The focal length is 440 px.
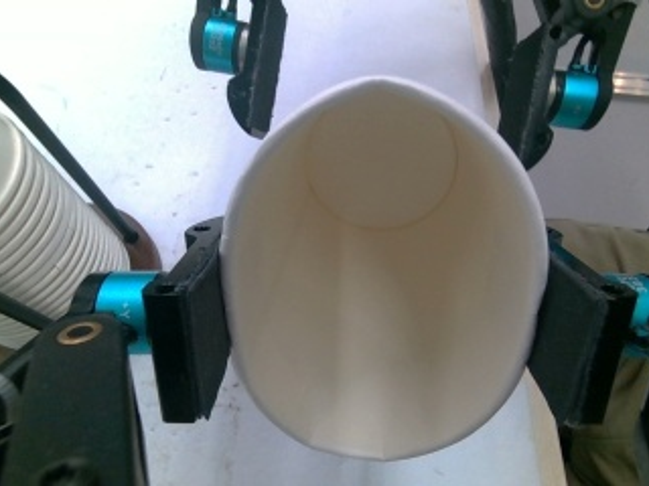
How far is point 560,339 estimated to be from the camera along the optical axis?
0.262 ft

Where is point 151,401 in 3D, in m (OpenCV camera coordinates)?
(-0.086, 0.079, 0.219)

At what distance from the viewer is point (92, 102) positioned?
0.33m

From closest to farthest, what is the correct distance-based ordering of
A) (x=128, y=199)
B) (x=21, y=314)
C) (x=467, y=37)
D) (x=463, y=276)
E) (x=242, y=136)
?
(x=463, y=276) → (x=21, y=314) → (x=128, y=199) → (x=242, y=136) → (x=467, y=37)

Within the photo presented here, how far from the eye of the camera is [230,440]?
0.21 m

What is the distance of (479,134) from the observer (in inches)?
3.03

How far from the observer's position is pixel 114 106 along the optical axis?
1.055 ft

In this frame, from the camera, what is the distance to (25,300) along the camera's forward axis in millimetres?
179

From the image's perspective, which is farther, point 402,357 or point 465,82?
point 465,82

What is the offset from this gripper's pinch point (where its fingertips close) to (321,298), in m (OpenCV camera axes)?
(-0.012, 0.009, 0.013)

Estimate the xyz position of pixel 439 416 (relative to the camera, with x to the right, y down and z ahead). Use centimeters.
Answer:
(2.5, 3.8, 9.6)

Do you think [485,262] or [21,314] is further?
[21,314]

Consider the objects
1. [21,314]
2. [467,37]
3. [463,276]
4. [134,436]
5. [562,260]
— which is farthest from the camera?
[467,37]

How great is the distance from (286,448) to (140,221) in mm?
159

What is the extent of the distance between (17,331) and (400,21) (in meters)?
0.34

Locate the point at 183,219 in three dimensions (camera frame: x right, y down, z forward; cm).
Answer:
(-8.6, -1.4, 27.0)

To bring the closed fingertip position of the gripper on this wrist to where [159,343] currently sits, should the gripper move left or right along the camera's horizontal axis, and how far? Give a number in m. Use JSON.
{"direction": "left", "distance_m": 0.039}

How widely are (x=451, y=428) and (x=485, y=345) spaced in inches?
0.75

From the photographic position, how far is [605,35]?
4.53 inches

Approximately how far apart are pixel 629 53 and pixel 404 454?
139.3 centimetres

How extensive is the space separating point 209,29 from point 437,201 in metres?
0.08

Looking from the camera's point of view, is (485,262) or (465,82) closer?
(485,262)

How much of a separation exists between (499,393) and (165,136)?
28.1cm

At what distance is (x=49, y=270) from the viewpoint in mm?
181

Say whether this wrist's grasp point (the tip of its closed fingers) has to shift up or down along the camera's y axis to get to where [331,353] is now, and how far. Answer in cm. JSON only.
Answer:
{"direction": "down", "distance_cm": 2.1}

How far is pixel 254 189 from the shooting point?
8.5 centimetres

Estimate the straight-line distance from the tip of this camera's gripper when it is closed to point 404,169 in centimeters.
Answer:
3.8
